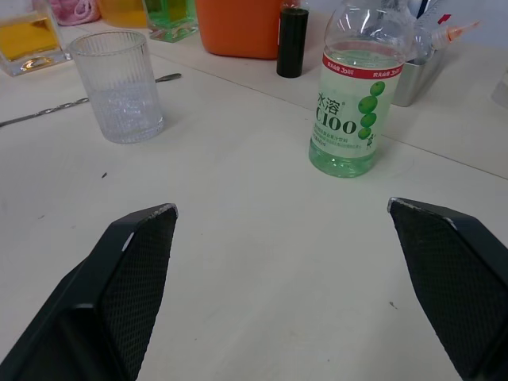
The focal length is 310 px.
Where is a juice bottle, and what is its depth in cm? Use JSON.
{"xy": [359, 94], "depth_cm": 24.4}
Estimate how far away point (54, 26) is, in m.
0.456
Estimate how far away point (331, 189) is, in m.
0.283
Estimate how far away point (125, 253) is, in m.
0.066
